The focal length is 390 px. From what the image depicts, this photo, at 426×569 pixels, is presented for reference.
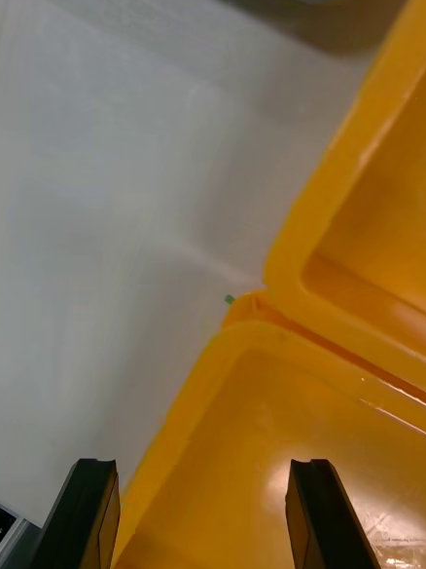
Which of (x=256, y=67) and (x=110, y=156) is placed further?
(x=110, y=156)

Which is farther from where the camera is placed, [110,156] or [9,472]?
[9,472]

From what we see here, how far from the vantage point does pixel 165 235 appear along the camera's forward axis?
231mm

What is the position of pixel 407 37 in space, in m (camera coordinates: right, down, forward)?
(0.065, -0.083, 0.129)

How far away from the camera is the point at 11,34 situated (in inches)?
8.41

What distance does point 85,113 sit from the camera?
219 millimetres

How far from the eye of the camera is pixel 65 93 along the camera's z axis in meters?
0.22

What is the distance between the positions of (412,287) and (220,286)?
0.360ft

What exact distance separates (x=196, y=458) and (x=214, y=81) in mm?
248

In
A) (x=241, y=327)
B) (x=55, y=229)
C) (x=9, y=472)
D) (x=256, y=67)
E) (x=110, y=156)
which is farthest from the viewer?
(x=9, y=472)

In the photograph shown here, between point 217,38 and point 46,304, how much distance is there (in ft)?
0.64

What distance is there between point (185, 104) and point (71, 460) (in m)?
0.28

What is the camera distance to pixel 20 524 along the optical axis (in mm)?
584

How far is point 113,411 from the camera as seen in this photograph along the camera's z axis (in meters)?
0.28

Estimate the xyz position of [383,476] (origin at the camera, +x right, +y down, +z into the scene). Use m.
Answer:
(0.114, 0.129, 0.257)

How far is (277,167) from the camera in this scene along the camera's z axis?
211mm

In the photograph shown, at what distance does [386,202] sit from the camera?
0.21 m

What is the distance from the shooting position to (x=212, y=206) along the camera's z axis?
22.1 cm

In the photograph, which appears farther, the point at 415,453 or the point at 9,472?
the point at 9,472

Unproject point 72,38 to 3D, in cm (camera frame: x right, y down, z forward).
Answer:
(-7.8, -13.7, 20.9)

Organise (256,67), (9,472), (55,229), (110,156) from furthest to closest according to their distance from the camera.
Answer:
1. (9,472)
2. (55,229)
3. (110,156)
4. (256,67)

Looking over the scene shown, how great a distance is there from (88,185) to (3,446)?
23.7 centimetres

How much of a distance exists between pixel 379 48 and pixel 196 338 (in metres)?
0.19
